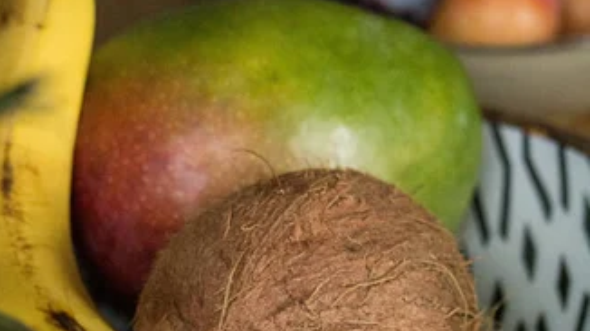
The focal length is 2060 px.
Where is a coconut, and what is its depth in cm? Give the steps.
Location: (312, 312)
Edges: (134, 322), (475, 304)
Size in pixels = √((475 − 134)² + (322 − 304)²) = 341 px
Real size ≈ 9.6 cm
Depth = focal length × real size / size in pixels = 2060 × 9.6 / 341 = 58.0 cm
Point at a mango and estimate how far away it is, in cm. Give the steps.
Location: (261, 116)
Edges: (76, 152), (467, 80)
Size in pixels = √((467 − 76)² + (152 − 80)²) = 398 px
Real size ≈ 12.9 cm
Depth = focal length × real size / size in pixels = 2060 × 12.9 / 398 = 66.8 cm
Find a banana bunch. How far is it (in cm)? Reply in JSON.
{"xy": [29, 143], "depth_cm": 65.8}
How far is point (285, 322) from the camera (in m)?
0.57
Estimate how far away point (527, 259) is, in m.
0.70
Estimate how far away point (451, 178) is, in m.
0.68
